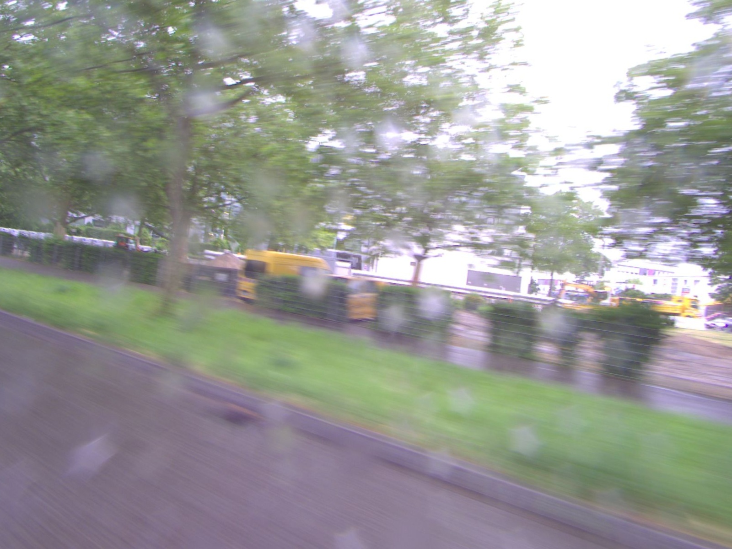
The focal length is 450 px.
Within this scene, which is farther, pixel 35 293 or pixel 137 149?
pixel 137 149

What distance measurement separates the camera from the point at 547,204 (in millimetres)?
15773

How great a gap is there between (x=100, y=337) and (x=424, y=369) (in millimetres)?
5102

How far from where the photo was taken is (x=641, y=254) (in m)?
14.7

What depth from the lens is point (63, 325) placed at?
7.52 meters

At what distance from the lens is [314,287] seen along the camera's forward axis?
16304 mm

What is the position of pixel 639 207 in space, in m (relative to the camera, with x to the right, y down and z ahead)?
(6.31, -1.50, 10.44)

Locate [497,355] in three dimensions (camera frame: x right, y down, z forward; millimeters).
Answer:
(3682, 2174, 12548)

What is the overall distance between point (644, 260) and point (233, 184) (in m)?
16.5

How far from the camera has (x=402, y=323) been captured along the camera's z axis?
14.4 metres

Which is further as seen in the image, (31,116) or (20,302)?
(31,116)

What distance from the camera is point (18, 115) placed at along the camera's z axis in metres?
17.1

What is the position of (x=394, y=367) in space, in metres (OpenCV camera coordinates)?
(0.49, 1.57, 7.89)

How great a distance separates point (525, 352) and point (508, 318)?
1.00 meters

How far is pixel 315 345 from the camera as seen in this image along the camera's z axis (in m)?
9.13

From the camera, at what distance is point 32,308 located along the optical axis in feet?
27.2

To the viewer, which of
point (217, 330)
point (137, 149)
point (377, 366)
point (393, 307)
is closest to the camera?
point (377, 366)

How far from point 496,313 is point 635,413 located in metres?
6.14

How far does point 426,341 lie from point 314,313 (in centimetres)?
453

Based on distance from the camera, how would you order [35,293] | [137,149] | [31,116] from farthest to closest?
[137,149] → [31,116] → [35,293]

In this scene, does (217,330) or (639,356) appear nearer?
(217,330)

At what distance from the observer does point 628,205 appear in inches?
429

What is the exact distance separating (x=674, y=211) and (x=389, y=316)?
29.9ft
